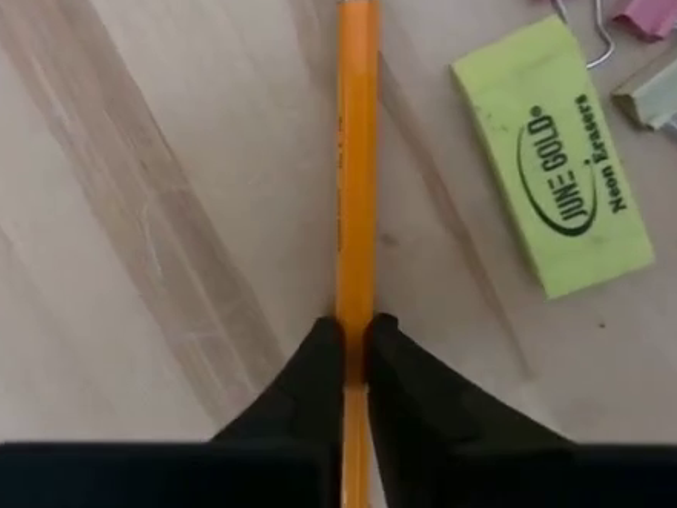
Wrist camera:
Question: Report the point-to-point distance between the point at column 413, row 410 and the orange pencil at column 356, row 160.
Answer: 5 cm.

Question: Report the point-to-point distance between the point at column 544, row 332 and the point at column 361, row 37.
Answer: 7 cm.

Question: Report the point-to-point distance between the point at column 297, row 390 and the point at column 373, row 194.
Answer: 4 cm.

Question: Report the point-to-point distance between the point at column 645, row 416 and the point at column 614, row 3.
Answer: 9 cm.

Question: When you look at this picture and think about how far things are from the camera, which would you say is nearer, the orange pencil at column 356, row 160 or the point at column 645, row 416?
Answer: The orange pencil at column 356, row 160.

